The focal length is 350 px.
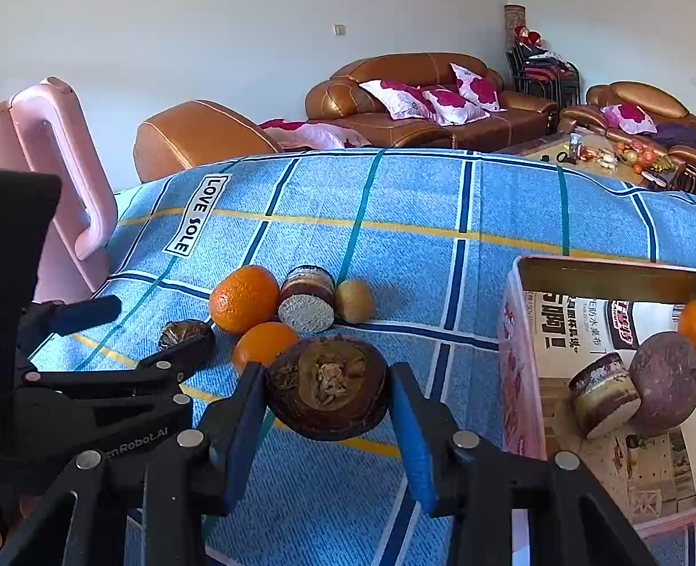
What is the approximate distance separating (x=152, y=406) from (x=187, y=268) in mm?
181

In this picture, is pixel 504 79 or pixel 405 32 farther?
pixel 504 79

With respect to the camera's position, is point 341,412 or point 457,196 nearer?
point 341,412

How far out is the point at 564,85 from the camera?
2664mm

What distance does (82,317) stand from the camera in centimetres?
16.8

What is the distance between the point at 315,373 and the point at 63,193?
0.30 meters

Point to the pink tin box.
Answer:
(520, 377)

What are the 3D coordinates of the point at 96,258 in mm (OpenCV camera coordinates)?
(-251, -24, 287)

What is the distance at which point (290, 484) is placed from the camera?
0.14 metres

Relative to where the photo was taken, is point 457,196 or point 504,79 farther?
point 504,79

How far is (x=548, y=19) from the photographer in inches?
103.55

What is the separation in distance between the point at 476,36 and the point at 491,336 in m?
3.90

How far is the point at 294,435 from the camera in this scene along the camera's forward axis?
0.523 feet

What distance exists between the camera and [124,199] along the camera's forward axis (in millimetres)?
396

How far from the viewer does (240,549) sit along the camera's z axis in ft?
0.37

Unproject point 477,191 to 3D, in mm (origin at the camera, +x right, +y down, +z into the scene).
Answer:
(99, -68, 248)

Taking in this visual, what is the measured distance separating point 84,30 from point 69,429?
7.478ft

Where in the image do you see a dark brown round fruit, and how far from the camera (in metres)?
(328,388), 0.103 metres

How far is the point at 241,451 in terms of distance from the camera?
76 millimetres
